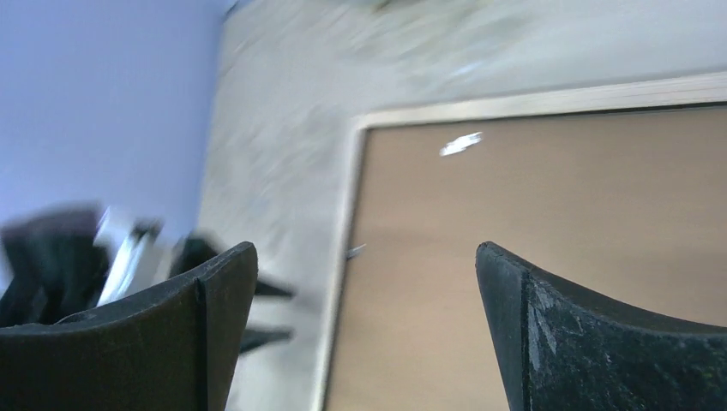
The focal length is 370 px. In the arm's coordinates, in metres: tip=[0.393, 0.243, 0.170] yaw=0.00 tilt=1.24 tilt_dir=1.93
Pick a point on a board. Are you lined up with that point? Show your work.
Board: pixel (558, 214)
Where the gripper would land if lowered straight down: (528, 263)
Error right in the image ≈ 0.023 m
Error up in the image ≈ 0.032 m
Image right, in the arm's axes = (cos(yaw), sin(yaw)) = (cos(0.00), sin(0.00)) = (1.000, 0.000)
Image up, in the arm's axes = (-sin(yaw), cos(yaw)) = (0.000, 1.000)
Move = error right × image right + error up × image up = 0.023 × (1.000, 0.000) + 0.032 × (0.000, 1.000) = (0.023, 0.032) m
Target = tip + move = (0.393, 0.243) + (0.023, 0.032) = (0.416, 0.275) m
Length of the move = √(0.023² + 0.032²) = 0.039 m
Lined up (within 0.02 m)? 0.039 ≥ 0.02, so no
